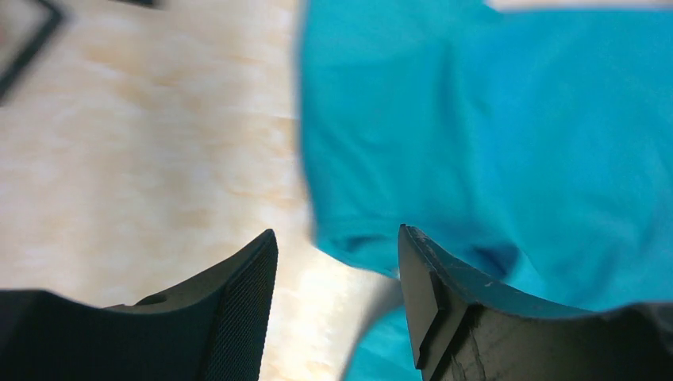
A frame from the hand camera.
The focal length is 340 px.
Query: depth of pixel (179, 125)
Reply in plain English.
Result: I'd say 0.231 metres.
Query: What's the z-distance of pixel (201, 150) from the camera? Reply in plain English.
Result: Estimated at 0.238 metres.
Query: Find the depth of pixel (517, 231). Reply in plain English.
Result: Around 0.349 metres.
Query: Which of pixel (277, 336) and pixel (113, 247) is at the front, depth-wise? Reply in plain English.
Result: The nearer one is pixel (113, 247).
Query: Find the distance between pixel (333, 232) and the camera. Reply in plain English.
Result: It's about 0.262 metres away.
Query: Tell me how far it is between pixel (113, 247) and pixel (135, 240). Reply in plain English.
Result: roughly 0.013 metres
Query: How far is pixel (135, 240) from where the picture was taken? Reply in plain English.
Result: I'd say 0.232 metres.
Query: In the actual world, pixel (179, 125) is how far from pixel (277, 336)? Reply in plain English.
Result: Just about 0.180 metres.
